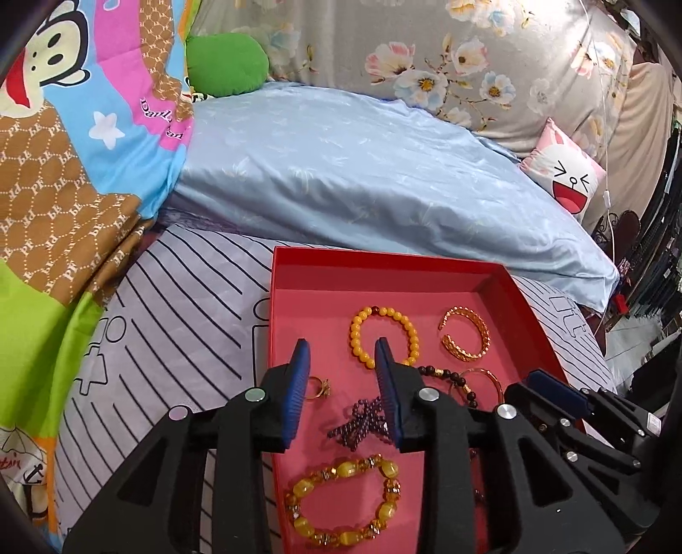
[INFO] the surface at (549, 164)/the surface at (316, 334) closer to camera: the surface at (316, 334)
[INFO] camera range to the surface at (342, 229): 0.358 metres
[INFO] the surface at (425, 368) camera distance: 0.195 metres
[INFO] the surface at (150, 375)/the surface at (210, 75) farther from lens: the surface at (210, 75)
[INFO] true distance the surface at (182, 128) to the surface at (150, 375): 0.392 metres
